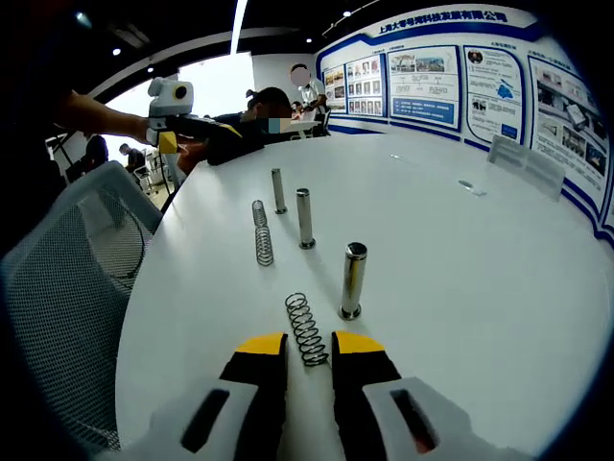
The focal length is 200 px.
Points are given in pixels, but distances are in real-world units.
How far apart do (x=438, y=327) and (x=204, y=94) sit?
4.958 metres

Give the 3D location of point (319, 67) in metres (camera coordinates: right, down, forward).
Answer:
(0.215, -3.918, 3.463)

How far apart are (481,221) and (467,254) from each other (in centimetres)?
10.4

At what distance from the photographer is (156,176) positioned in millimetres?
3464

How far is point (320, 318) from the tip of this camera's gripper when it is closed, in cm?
1.1

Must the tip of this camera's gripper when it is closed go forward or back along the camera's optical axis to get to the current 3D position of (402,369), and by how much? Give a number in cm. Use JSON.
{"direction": "back", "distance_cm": 3.0}

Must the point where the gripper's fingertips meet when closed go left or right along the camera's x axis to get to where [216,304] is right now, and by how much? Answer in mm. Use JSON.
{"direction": "left", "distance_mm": 81}

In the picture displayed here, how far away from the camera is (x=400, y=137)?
85.3 cm

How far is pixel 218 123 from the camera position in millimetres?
275

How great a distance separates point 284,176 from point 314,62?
5.124m

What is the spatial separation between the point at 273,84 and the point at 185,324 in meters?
4.967

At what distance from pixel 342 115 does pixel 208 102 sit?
9.450 ft

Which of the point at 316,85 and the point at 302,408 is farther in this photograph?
the point at 316,85

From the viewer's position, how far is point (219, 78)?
119.58 inches

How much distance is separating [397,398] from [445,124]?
2.551 meters

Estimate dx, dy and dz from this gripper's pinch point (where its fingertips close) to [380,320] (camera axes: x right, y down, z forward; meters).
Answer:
(0.045, -0.004, 0.003)

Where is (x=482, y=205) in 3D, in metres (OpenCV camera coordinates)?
(0.304, -0.057, 0.261)

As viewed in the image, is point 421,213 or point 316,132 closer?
point 421,213

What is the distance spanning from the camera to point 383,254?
0.606 feet

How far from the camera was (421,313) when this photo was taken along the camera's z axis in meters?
0.127

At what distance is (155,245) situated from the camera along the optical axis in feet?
0.737

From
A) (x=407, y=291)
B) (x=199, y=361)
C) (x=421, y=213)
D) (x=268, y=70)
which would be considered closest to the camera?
(x=199, y=361)

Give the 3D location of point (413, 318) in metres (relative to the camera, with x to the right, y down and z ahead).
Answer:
(0.074, 0.058, 0.125)

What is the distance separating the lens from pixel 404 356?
0.103 metres

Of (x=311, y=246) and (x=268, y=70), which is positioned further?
(x=268, y=70)

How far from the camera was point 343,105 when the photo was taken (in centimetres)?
328.8

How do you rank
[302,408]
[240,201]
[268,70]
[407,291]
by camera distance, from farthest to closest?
1. [268,70]
2. [240,201]
3. [407,291]
4. [302,408]
